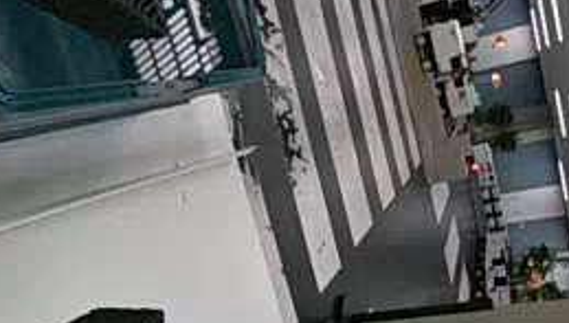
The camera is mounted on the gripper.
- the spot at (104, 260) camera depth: 0.5m
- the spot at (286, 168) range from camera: 2.6m
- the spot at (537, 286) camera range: 9.7m
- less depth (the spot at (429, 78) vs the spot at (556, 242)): the spot at (429, 78)
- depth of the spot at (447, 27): 6.9m
